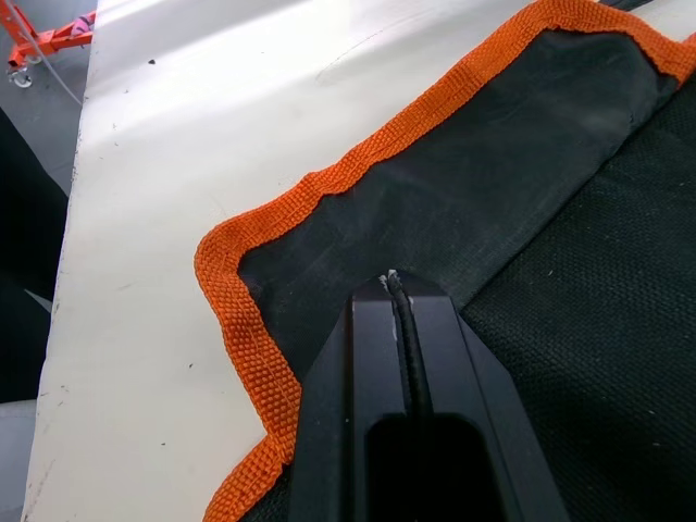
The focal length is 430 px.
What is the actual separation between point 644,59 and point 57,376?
0.193 metres

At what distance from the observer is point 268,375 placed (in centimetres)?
9.4

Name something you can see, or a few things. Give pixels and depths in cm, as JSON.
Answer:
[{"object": "slim black tweezer", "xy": [405, 338], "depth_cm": 7.0}]

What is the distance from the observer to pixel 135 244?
131 mm

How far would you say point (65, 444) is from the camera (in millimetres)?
99

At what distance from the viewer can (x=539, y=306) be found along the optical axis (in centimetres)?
9.3

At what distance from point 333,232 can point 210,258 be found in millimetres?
33

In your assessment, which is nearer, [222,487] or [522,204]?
[222,487]

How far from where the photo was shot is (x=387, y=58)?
15.9 centimetres

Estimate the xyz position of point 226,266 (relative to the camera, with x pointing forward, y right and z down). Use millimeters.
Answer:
(110, -31, 2)

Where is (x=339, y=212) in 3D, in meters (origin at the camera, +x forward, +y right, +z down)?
(0.120, -0.002, -0.013)

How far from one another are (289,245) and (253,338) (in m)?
0.029

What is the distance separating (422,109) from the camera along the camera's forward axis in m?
0.131

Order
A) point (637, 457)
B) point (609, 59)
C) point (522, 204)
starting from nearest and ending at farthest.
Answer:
point (637, 457) < point (522, 204) < point (609, 59)

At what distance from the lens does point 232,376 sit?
3.91 inches

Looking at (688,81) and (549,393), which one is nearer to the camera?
(549,393)

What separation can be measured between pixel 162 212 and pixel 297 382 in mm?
77

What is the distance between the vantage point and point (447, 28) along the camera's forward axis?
0.530 ft
